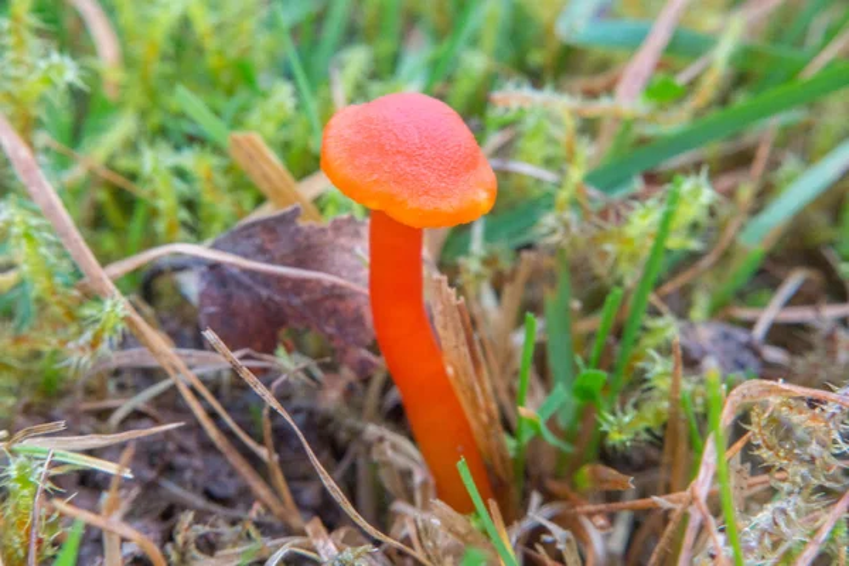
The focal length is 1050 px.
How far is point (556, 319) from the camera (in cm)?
13.8
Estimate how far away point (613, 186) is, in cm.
15.6
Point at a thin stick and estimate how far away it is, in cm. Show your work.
Position in the image: (220, 258)
Edge pixels: (109, 263), (367, 289)
Apparent span = sqrt((367 - 109)^2 + (289 - 263)^2) = 259 px
Real span ≈ 3.3 cm
Depth = focal length * real span / apparent span = 1050 * 3.3 / 259 = 13.4 cm
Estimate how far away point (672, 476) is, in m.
0.126
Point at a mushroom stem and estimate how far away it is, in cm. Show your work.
Position in the image: (420, 361)
Edge pixels: (375, 211), (466, 511)
Apparent span = sqrt((466 - 375)^2 + (511 - 211)^2) = 313 px
Real span ≈ 3.6 cm
Depth = focal length * real span / apparent span = 1050 * 3.6 / 313 = 12.1 cm
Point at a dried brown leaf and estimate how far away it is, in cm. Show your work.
Position in the image: (289, 296)
Edge pixels: (201, 276), (367, 295)
Apparent span = sqrt((367 - 201)^2 + (295 - 276)^2) = 167 px
Real span ≈ 2.1 cm
Depth = focal length * real span / apparent span = 1050 * 2.1 / 167 = 13.2 cm
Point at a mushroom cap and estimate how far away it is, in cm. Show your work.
Position in the image: (409, 160)
Edge pixels: (326, 128), (494, 194)
Apparent span = sqrt((494 - 326)^2 + (194 - 128)^2) = 180 px
Real span ≈ 1.9 cm
Depth = focal length * real span / apparent span = 1050 * 1.9 / 180 = 11.1 cm
